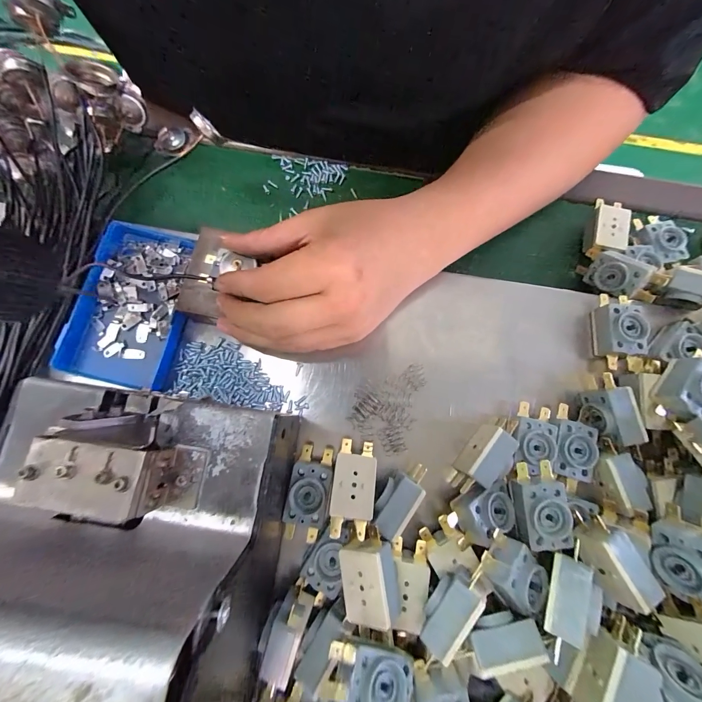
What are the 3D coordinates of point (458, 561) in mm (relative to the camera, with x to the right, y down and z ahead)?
(65, 127, 191)

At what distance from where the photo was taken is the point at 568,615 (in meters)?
0.160

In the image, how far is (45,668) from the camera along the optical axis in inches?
2.91

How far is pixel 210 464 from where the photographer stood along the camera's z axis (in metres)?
0.144

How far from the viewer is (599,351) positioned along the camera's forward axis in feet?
0.775

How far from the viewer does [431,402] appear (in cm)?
22.9

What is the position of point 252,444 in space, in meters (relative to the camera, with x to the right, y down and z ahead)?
(-0.046, 0.043, 0.147)

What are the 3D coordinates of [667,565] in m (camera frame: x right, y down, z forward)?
(0.175, 0.119, 0.175)

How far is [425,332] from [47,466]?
217 millimetres

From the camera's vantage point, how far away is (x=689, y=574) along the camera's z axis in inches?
6.55

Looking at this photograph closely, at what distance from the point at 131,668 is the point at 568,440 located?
0.789 ft

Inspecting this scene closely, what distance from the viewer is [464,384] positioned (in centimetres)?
23.4

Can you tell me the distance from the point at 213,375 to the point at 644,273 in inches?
12.81

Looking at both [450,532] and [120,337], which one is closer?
[450,532]

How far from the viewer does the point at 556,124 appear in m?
0.226

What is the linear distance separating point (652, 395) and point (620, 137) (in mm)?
199

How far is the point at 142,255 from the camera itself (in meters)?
0.239

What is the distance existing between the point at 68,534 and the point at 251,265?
0.158 metres

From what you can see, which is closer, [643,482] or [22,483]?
[22,483]

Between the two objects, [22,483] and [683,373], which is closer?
[22,483]

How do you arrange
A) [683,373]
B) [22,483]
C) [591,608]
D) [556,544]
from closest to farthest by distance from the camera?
[22,483] < [591,608] < [556,544] < [683,373]

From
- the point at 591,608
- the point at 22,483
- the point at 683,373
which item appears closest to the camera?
the point at 22,483

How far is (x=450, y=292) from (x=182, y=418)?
0.650 feet
